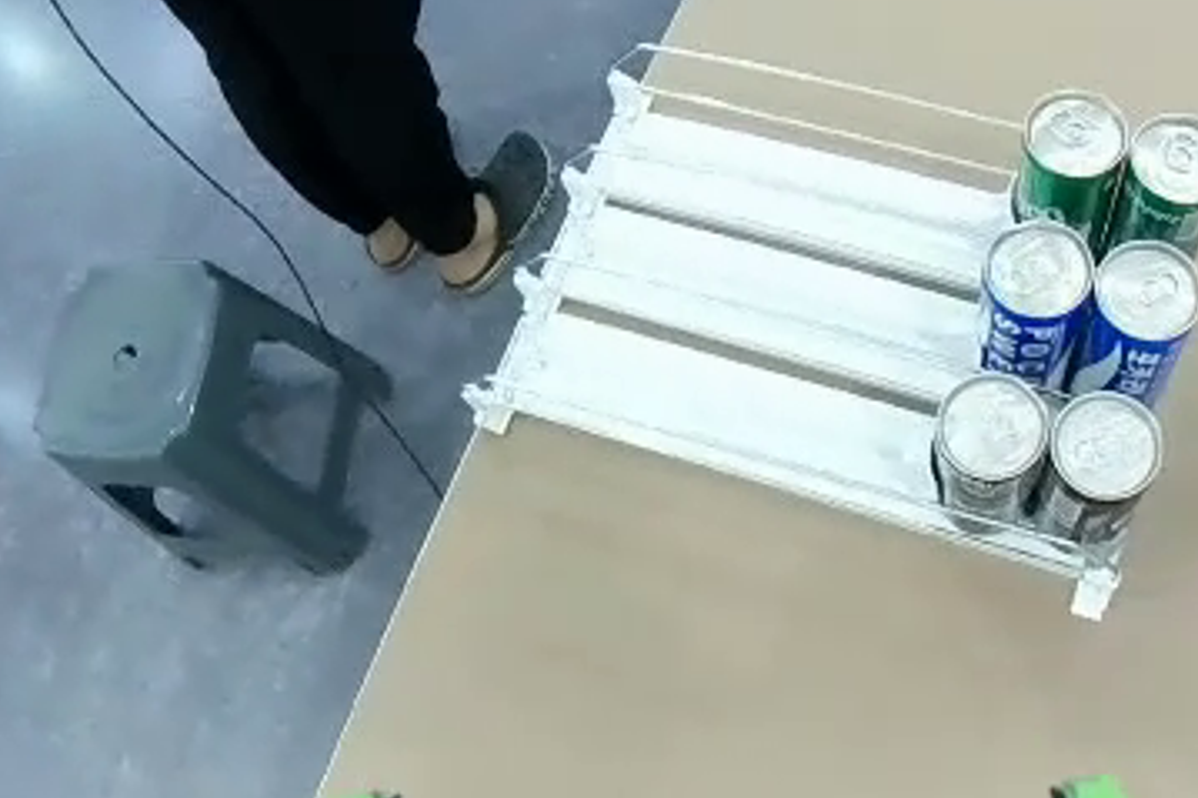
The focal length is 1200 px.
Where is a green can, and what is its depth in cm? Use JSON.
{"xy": [1072, 128], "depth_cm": 56.5}
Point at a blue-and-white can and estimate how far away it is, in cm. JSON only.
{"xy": [1146, 308], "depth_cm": 52.8}
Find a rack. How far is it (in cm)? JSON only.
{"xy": [752, 308], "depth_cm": 70.8}
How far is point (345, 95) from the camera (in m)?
1.283
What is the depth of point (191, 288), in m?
1.338
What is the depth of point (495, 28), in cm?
193.9
